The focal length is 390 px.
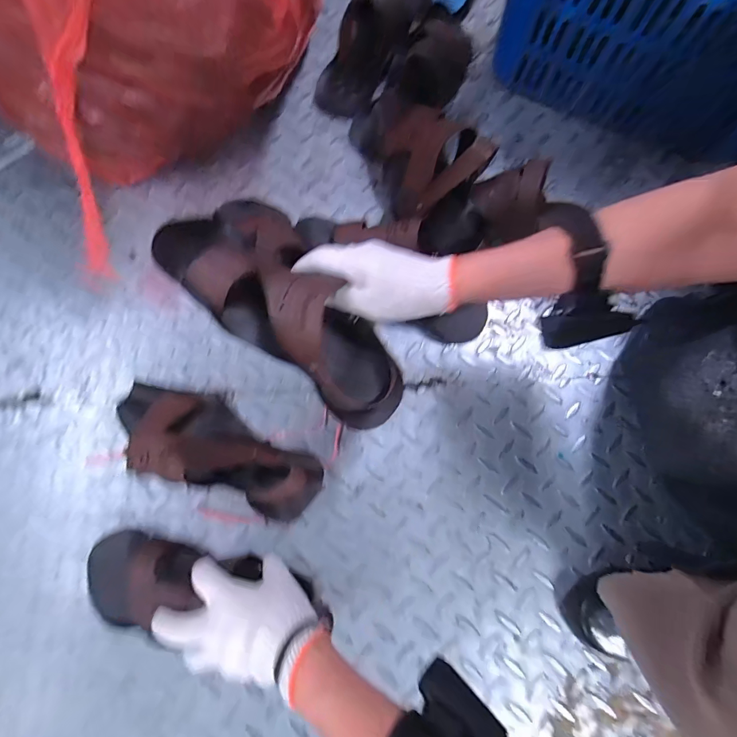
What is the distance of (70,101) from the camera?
39.5cm

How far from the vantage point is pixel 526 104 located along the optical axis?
0.62m

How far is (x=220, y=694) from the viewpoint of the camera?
40.9 centimetres

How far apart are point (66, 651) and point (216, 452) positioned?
258mm

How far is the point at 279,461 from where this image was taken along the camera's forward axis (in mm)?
454

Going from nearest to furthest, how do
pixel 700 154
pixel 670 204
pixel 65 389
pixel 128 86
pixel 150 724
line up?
pixel 670 204
pixel 150 724
pixel 128 86
pixel 65 389
pixel 700 154

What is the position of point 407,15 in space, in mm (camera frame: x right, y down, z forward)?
(59, -537, 596)

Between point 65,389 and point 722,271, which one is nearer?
point 722,271

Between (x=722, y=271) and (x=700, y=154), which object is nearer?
(x=722, y=271)

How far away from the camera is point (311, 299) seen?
33.8cm

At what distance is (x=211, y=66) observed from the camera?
44.2cm

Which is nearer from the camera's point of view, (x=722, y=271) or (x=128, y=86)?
(x=722, y=271)

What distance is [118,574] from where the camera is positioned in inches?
16.22

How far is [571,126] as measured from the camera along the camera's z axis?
24.25 inches

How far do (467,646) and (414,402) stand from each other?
27.5cm

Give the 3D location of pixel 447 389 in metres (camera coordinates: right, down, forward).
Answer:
(0.102, 0.027, 0.504)

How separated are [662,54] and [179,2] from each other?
0.57 m

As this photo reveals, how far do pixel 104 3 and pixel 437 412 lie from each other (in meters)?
0.54

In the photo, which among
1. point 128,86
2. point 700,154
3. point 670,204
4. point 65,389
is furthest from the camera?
point 700,154

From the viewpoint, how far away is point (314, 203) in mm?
567

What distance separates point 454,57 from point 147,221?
0.54m

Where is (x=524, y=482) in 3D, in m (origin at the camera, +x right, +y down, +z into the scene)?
(0.189, 0.138, 0.477)

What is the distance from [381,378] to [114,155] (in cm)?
46.6
